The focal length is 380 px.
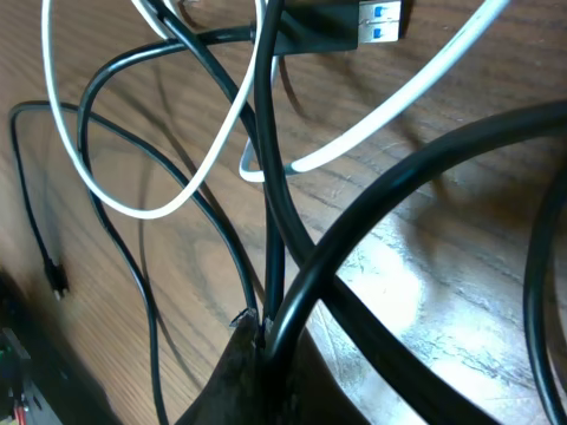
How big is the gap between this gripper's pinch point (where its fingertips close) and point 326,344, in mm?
65

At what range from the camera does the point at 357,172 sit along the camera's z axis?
5.31 inches

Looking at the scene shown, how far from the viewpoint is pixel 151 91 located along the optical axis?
0.630ft

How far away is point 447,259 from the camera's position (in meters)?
0.122

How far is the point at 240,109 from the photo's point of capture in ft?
0.465

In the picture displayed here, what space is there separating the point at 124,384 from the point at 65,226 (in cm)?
11.9

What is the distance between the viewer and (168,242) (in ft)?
0.666

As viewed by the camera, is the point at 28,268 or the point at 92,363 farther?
the point at 28,268

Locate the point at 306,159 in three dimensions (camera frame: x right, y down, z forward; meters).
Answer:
(0.008, -0.019, 0.140)

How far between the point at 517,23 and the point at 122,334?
10.09 inches

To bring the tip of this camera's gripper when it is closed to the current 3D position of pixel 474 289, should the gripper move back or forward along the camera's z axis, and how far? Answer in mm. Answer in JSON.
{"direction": "forward", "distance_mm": 24}

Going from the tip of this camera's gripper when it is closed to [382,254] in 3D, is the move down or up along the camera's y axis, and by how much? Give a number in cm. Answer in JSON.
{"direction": "up", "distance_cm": 2.0}

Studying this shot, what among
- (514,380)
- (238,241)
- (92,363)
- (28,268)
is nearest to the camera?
(514,380)

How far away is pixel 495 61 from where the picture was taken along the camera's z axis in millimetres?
107

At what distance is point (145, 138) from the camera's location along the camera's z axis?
0.200 m

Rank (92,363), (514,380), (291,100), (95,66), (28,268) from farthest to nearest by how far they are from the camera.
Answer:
1. (28,268)
2. (92,363)
3. (95,66)
4. (291,100)
5. (514,380)

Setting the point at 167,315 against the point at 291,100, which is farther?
the point at 167,315

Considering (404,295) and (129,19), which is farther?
(129,19)

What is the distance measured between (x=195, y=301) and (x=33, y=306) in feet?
0.736

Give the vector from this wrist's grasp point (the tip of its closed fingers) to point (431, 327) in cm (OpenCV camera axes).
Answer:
(5.4, 0.4, 3.3)

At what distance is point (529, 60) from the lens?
0.103 metres

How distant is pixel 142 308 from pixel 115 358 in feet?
0.193

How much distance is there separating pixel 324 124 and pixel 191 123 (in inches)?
2.78

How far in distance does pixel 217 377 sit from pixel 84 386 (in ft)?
0.946

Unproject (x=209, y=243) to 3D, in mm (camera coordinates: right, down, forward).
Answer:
(-36, 15, 185)

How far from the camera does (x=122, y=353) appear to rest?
25.0cm

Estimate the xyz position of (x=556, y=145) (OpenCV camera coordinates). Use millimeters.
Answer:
(71, -17, 102)
